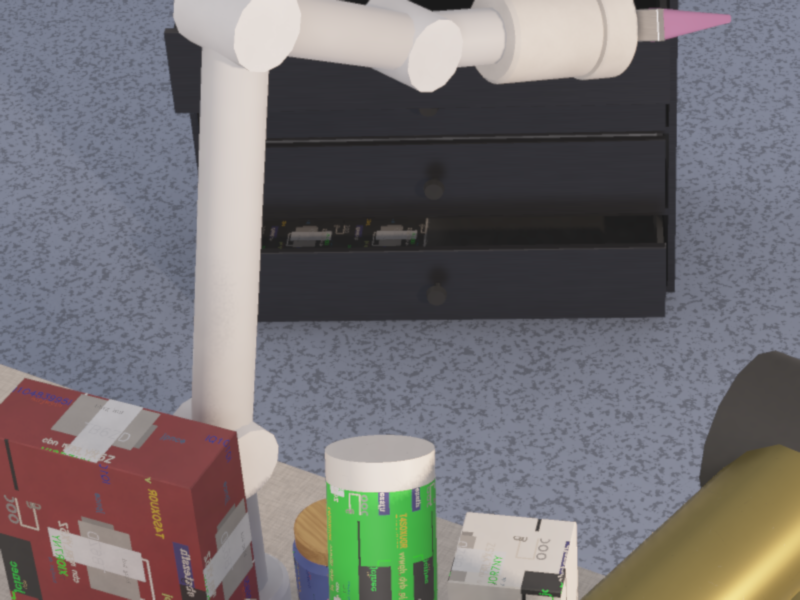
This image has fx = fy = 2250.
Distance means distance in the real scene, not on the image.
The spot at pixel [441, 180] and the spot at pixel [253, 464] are 1.50 m apart.
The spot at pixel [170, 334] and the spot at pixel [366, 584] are 1.96 m apart.
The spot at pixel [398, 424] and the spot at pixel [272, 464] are 1.36 m apart.
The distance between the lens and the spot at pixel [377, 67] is 1.53 m.
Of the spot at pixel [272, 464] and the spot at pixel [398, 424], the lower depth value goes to the spot at pixel [272, 464].
